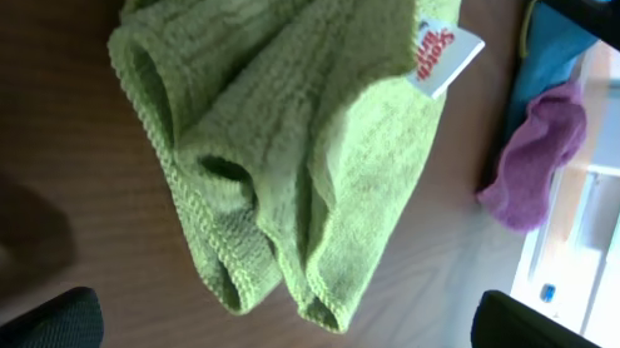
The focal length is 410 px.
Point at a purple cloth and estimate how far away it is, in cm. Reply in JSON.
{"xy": [546, 140], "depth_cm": 43.8}
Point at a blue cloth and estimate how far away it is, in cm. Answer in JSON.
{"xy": [558, 41], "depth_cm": 40.4}
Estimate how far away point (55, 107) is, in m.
0.095
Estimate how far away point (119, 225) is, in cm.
11.4
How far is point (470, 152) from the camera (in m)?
0.401
